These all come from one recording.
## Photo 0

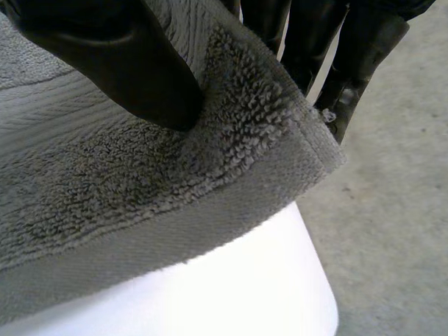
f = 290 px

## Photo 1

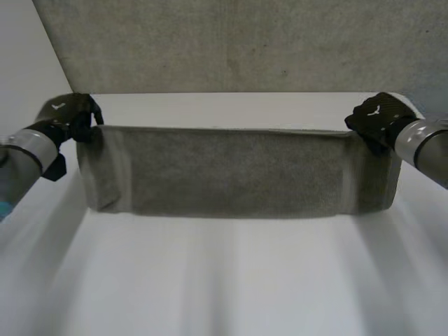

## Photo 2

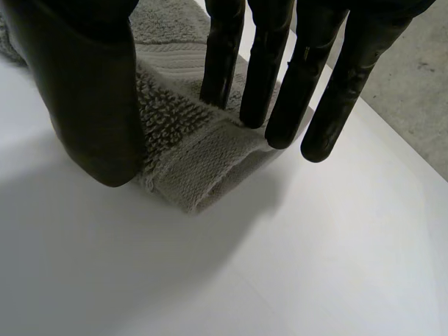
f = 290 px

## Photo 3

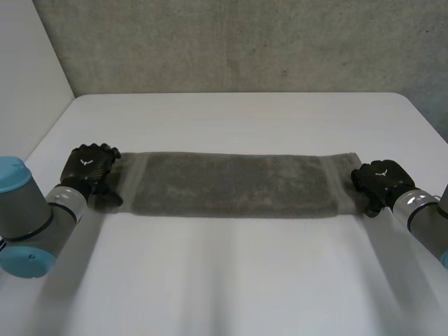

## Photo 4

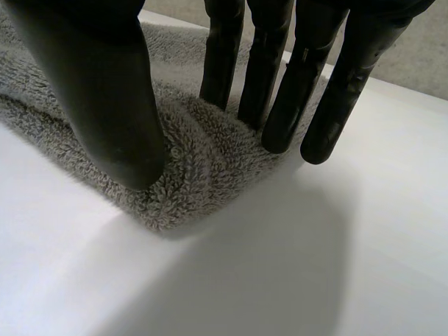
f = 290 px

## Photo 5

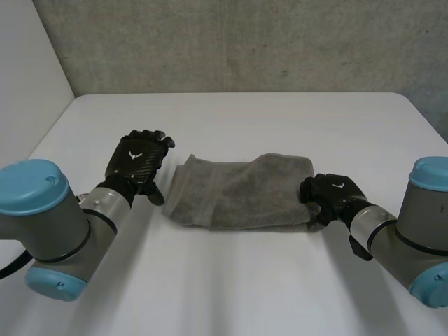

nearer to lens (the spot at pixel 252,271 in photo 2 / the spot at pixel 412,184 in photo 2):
the spot at pixel 252,271 in photo 2
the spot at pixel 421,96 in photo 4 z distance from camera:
20.6 inches
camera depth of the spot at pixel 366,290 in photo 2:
7.4 inches
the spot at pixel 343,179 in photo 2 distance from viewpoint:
10.0 inches
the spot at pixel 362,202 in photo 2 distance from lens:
9.8 inches
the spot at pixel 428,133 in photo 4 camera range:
12.5 inches
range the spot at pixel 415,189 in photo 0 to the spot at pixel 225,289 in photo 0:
15.2 inches
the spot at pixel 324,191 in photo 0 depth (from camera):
23.2 inches
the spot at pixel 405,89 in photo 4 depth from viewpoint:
21.3 inches
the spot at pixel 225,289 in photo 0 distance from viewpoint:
13.6 inches
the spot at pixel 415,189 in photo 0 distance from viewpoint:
19.8 inches
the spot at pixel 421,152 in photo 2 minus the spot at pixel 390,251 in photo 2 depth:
12.5 inches
